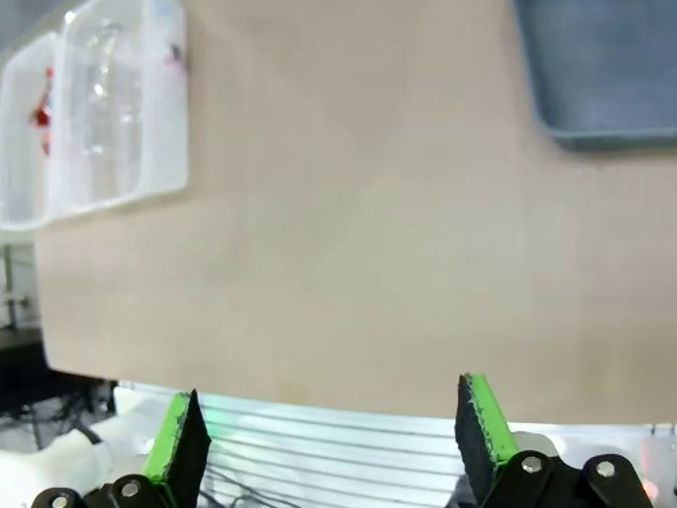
camera range to the spot at (543, 234) = 461 millimeters.
true distance the spot at (19, 153) to the spot at (537, 129) = 768 millimeters.
depth at the spot at (19, 153) = 694 millimeters.
real distance the spot at (508, 293) to the spot at (638, 57) = 285 millimeters.
distance from camera to the spot at (268, 347) = 567 millimeters.
camera depth of the spot at (537, 129) = 453 millimeters.
depth gap the spot at (169, 77) vs the spot at (638, 57) = 162 millimeters.
camera-to-spot at (508, 293) distance = 476 millimeters.
